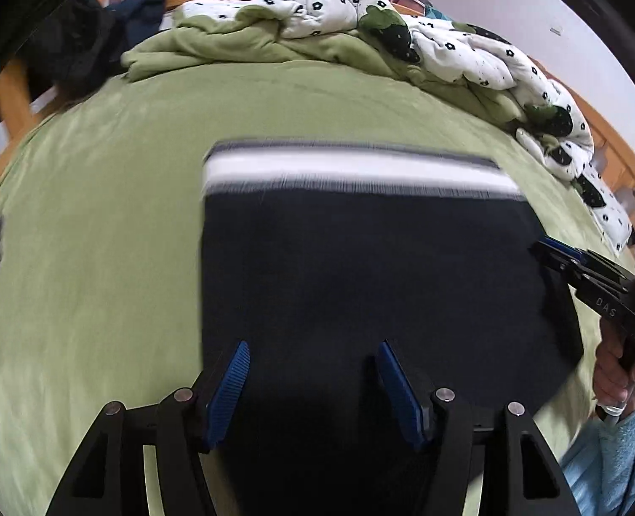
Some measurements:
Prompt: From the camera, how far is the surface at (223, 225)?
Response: 16.9 centimetres.

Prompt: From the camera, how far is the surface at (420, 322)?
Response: 14.2 centimetres.

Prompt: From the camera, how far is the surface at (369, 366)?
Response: 12.5 centimetres.

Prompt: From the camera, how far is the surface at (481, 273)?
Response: 16.6 centimetres.

